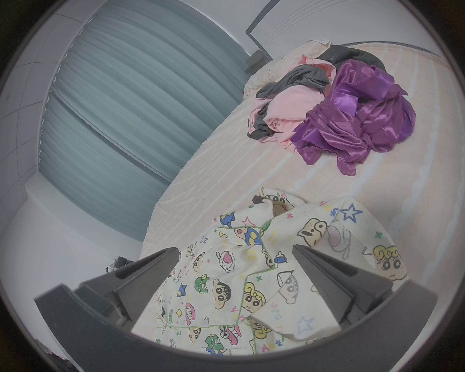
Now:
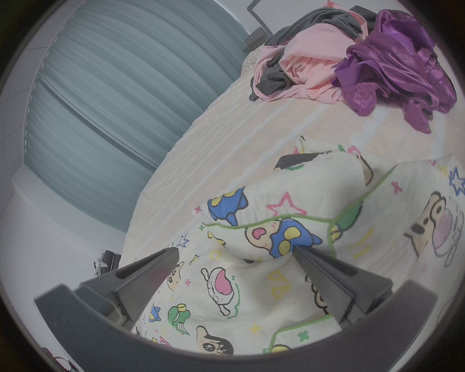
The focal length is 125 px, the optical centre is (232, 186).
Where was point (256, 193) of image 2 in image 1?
[238, 215]
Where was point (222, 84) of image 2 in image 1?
[227, 105]
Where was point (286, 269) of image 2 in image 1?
[254, 248]
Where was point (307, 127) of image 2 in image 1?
[276, 172]
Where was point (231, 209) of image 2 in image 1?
[229, 220]
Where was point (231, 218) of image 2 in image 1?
[229, 224]
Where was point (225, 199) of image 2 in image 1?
[227, 216]
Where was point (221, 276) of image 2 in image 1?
[226, 255]
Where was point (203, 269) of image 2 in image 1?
[217, 252]
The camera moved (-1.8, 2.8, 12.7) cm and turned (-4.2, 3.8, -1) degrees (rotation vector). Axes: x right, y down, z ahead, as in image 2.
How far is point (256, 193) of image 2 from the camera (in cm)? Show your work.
Match in image 1: (238, 215)
Lens distortion: small
With the camera's turn undone = (238, 215) rotated by (4.2, -3.8, 1) degrees = (229, 205)
Shift in x = 229 - 256 = -27 px
Pixels from centre = 229 - 232 = -3 px
Depth = (focal length * move right - pixels from centre * move ahead) / shift = (125 * (-1.8) - (-3) * 12.7) / (-27) = (-225 - (-38.1)) / (-27) = -186.9 / (-27) = 6.9 cm
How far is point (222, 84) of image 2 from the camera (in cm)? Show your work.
Match in image 1: (227, 105)
Lens distortion: too large to triangulate
Estimated depth ~ 101.1 cm
